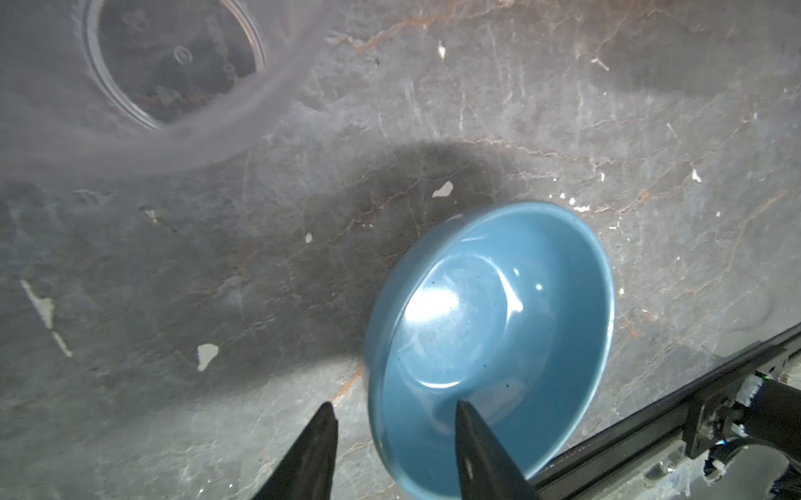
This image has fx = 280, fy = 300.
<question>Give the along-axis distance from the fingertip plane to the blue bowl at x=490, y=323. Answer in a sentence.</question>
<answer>Along the gripper's pointing direction, the blue bowl at x=490, y=323 lies ahead of the fingertips by 5.5 cm.</answer>
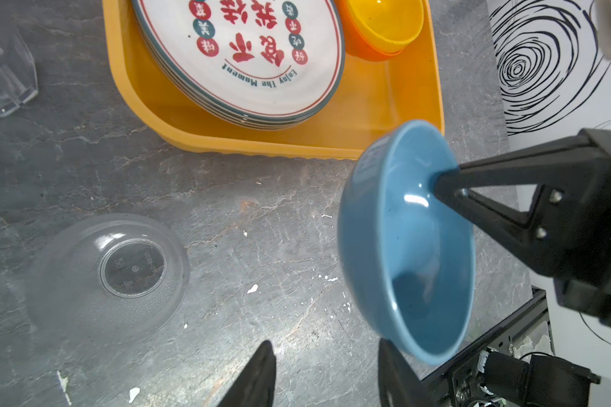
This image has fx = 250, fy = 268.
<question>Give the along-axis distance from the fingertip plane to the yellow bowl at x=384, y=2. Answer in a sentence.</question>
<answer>Along the gripper's pointing direction, the yellow bowl at x=384, y=2 lies ahead of the fingertips by 35.4 cm.</answer>
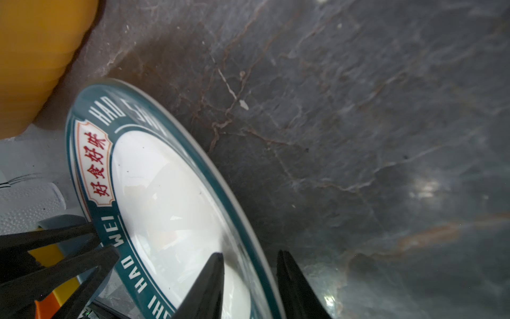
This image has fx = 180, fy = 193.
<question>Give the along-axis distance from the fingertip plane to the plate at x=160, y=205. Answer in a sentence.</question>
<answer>Along the gripper's pointing direction, the plate at x=160, y=205 lies ahead of the fingertips by 4.4 cm.</answer>
